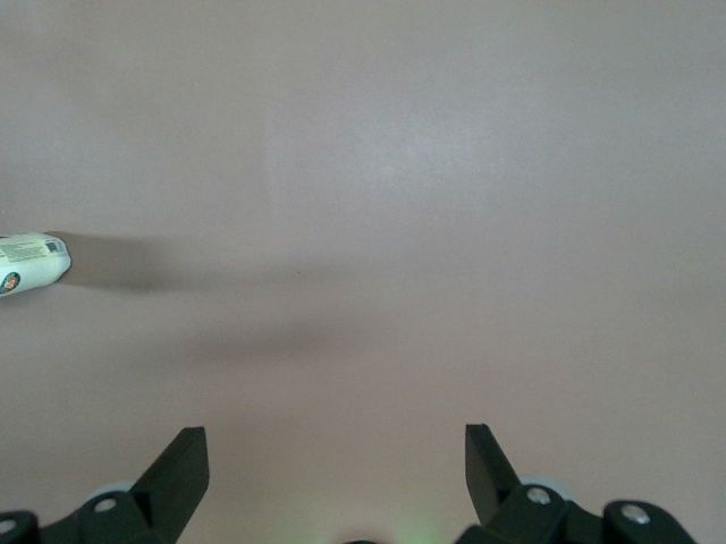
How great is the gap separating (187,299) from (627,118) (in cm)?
67.5

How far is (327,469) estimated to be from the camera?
2.247 ft

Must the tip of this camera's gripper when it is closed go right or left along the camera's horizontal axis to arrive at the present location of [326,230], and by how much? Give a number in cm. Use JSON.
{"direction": "left", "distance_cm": 4.5}

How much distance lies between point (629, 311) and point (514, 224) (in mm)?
224

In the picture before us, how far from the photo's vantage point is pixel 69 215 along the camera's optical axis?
609 mm

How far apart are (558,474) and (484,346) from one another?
253 mm

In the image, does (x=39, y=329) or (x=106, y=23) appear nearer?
(x=106, y=23)

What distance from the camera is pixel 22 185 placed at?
60.0cm

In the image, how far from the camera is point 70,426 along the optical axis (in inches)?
25.98

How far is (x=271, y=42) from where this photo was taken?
580mm

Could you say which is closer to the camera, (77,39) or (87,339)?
(77,39)

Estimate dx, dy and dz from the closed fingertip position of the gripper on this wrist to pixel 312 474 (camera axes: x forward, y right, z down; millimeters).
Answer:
(522, -72, 255)

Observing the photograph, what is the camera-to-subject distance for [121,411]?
65.8cm

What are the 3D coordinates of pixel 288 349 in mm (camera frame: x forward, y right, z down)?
(650, -114, 112)

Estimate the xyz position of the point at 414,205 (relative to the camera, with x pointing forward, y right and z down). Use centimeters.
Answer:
(62.1, 6.9, -9.6)

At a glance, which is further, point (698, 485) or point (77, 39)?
point (698, 485)

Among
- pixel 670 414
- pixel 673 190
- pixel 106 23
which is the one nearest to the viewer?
pixel 106 23

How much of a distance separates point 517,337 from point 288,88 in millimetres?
484

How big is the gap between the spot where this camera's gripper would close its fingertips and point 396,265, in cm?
47.9

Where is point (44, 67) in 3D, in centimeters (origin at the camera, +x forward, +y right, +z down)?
(57.7, -42.5, -27.4)

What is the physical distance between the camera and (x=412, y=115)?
1.970 feet

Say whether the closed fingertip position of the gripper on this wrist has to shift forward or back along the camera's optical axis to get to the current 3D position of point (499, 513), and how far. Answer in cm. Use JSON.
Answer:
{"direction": "back", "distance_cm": 5.7}

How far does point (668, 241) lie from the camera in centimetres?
63.9

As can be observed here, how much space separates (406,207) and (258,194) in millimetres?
209

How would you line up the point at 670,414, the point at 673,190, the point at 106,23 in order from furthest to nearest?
the point at 670,414 → the point at 673,190 → the point at 106,23

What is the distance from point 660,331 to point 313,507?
60.5cm

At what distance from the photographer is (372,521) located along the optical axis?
0.703 m
